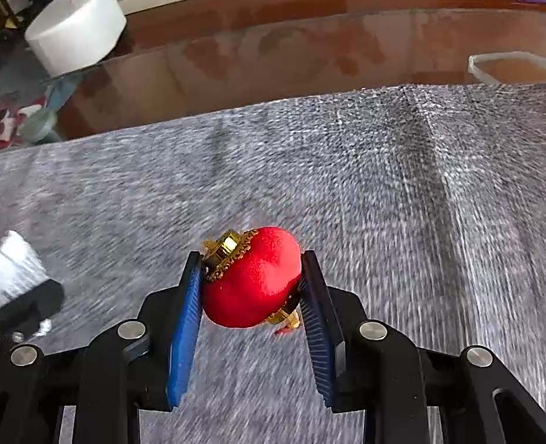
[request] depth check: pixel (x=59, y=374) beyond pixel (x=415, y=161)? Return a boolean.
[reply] False
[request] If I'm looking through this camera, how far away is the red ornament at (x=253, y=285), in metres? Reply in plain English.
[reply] Depth: 0.106 m.
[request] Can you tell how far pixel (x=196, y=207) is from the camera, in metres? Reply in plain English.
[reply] The depth is 0.214 m.
